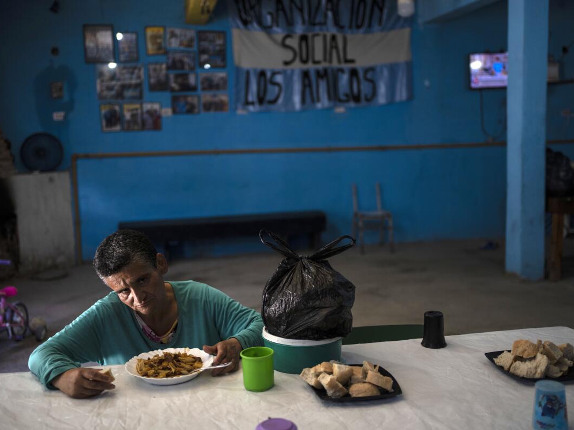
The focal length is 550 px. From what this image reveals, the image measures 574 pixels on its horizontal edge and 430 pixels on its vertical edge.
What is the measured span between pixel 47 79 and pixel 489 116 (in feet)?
18.0

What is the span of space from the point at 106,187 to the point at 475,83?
4835mm

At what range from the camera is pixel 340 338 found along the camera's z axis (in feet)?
5.24

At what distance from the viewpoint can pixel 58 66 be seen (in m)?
6.27

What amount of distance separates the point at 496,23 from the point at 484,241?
9.30ft

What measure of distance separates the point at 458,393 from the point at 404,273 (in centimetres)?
426

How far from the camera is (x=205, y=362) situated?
1602 millimetres

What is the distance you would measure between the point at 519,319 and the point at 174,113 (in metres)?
4.42

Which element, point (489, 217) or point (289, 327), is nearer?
point (289, 327)

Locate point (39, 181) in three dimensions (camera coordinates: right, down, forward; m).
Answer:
(-2.74, -0.37, 6.15)

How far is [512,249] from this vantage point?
532cm

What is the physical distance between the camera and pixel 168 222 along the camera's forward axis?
6.39 meters

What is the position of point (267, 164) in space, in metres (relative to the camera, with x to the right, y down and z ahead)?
(-0.24, -0.63, 6.89)

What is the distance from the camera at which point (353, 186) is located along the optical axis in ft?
23.2

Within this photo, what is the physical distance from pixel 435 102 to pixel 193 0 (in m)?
3.35

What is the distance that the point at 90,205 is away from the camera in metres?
6.48

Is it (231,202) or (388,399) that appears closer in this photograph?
(388,399)

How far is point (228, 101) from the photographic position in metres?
6.68

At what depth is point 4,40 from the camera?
20.1 feet

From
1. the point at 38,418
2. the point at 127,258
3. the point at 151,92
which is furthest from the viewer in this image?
the point at 151,92

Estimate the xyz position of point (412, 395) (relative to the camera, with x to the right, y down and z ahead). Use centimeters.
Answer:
(32, 47, 143)

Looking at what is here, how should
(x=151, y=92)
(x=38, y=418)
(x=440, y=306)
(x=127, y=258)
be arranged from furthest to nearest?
(x=151, y=92)
(x=440, y=306)
(x=127, y=258)
(x=38, y=418)
